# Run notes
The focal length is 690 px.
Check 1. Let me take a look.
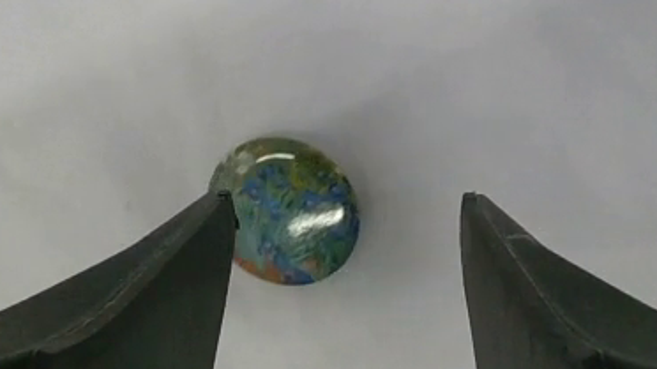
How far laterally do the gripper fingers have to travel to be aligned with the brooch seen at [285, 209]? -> left by 1.8 centimeters
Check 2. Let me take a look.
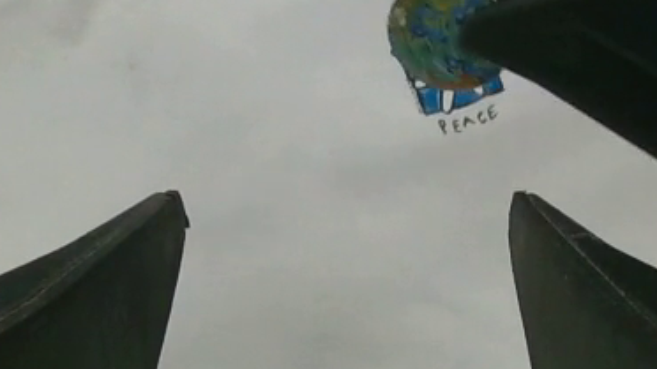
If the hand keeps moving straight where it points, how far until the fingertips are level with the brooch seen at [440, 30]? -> 8.9 centimeters
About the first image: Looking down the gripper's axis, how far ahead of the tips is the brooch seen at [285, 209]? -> 2.2 centimeters
